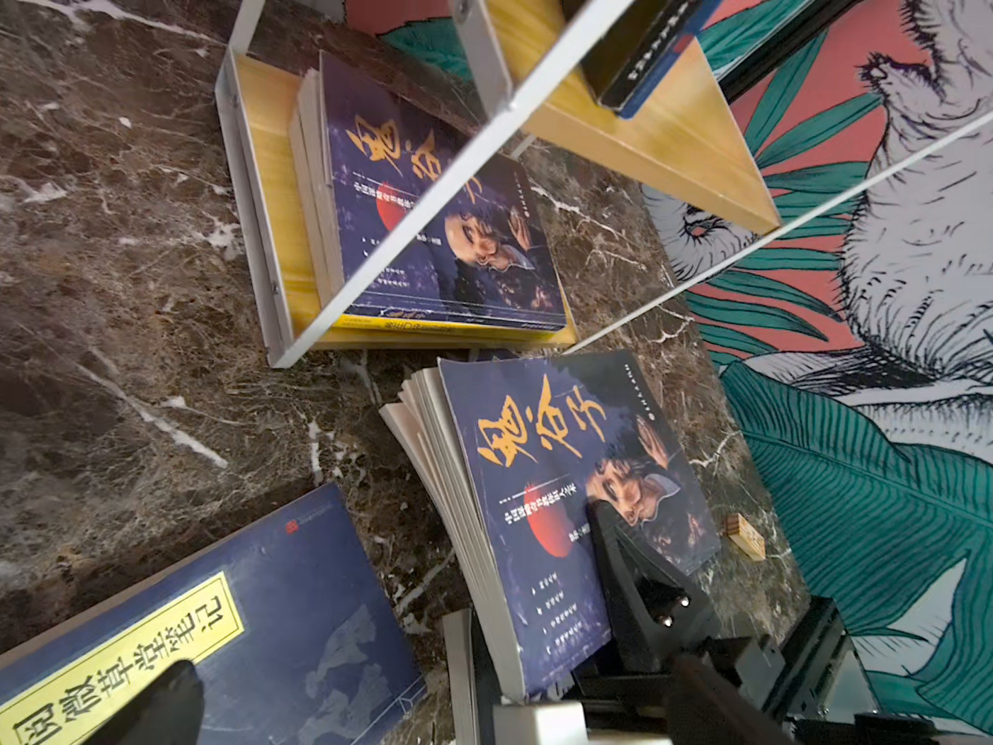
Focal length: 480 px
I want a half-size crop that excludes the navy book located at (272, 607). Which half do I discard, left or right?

left

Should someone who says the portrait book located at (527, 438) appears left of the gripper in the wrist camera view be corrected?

yes

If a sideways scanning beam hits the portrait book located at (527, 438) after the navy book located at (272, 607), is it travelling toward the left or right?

right

